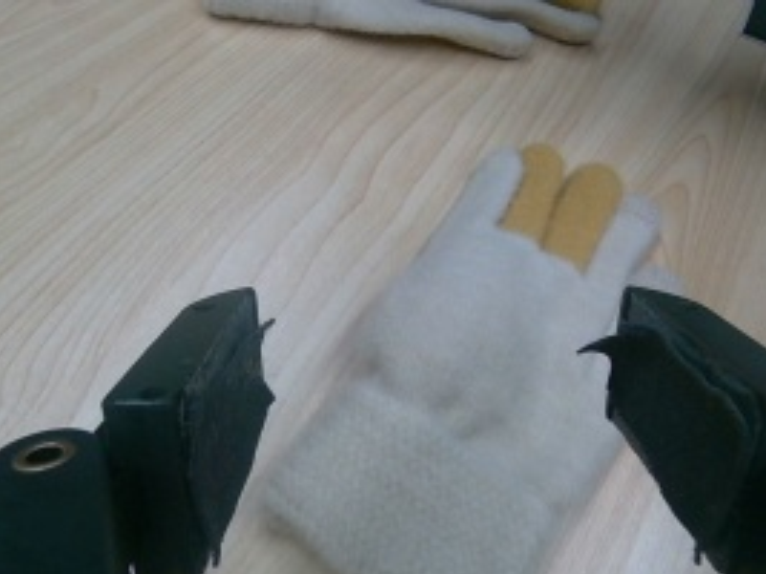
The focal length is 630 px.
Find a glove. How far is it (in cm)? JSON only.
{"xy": [457, 449], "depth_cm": 18.4}
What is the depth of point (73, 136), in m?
0.253
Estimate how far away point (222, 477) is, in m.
0.086
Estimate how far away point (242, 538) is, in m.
0.181
